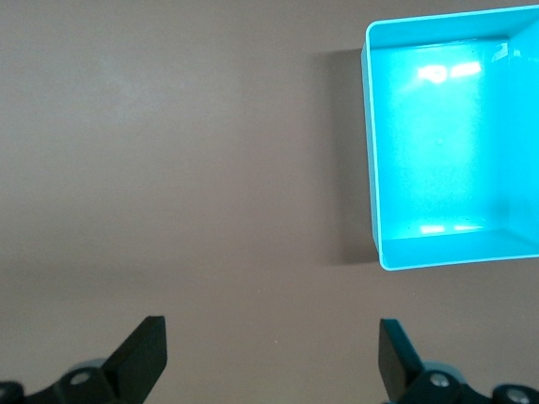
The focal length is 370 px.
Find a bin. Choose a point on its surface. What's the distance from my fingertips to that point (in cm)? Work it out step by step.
Where the fingertips would meet: pixel (276, 326), depth ≈ 16.4 cm
Bin: pixel (373, 155), depth ≈ 47.5 cm
Forward = object depth − fingertip depth = 47.5 − 16.4 = 31.1 cm
Right of the fingertips ≈ 10.6 cm
Down from the fingertips ≈ -11.0 cm
Distance = √(forward² + right² + down²) = √(31.1² + 10.6² + (-11.0)²) = 34.6 cm
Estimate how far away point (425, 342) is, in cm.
62.0
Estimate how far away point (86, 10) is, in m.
0.533
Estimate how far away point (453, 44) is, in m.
0.538
